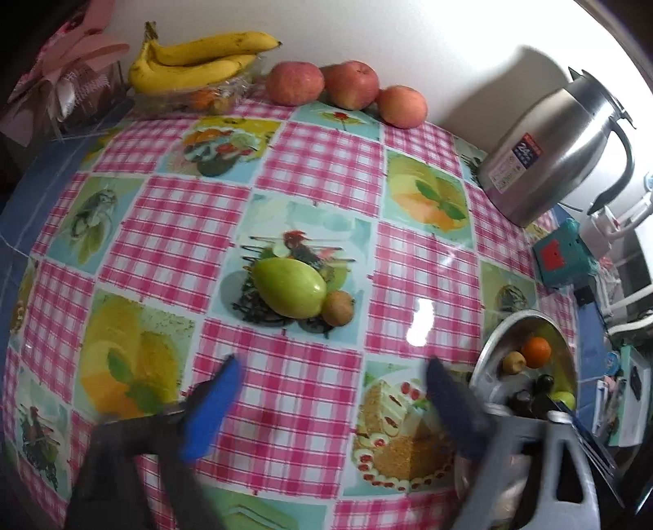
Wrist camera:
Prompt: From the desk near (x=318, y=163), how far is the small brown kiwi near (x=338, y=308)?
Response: 6.3 inches

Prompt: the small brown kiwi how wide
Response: 0.9 inches

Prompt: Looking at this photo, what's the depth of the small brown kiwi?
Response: 6.8 inches

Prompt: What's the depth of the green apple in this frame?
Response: 6.2 inches

